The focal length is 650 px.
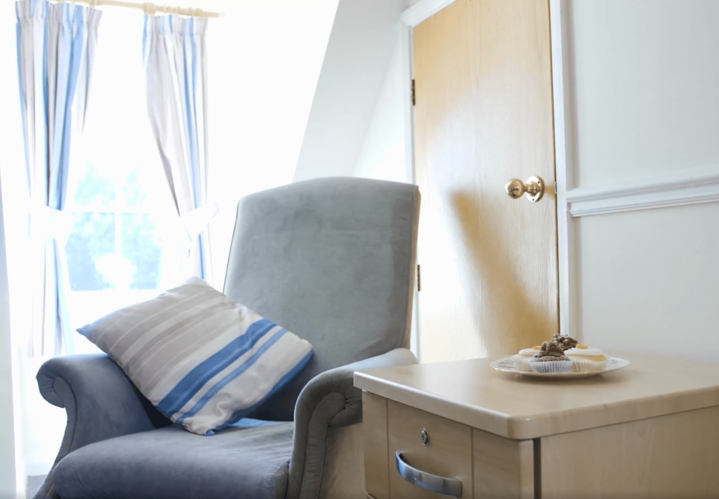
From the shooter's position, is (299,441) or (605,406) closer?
(605,406)

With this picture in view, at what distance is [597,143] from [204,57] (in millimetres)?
1970

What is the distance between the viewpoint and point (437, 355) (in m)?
2.07

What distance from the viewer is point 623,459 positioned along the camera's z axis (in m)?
0.78

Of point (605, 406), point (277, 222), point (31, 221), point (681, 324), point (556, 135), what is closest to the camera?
point (605, 406)

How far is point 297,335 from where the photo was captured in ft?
5.88

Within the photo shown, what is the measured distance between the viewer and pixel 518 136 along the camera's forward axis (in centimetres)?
169

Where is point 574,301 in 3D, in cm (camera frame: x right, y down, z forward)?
(49, 12, 148)

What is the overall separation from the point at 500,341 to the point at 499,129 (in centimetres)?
58

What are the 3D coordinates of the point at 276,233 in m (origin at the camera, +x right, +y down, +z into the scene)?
(-0.25, -0.05, 1.94)

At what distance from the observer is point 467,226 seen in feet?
6.23

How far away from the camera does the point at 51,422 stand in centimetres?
274

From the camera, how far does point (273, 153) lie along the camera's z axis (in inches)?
123

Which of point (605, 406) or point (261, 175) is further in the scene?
point (261, 175)

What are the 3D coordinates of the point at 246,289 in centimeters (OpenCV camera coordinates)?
(-34, 12, 193)

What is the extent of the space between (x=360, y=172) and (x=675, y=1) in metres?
1.50

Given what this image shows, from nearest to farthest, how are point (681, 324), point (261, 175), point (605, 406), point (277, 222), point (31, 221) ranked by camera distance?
point (605, 406), point (681, 324), point (277, 222), point (31, 221), point (261, 175)

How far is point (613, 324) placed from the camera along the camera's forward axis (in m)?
1.37

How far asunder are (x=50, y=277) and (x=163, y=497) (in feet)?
5.32

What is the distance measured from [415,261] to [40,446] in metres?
1.94

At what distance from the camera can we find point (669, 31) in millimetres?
1245

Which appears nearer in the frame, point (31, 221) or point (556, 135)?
point (556, 135)

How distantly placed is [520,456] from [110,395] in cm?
111
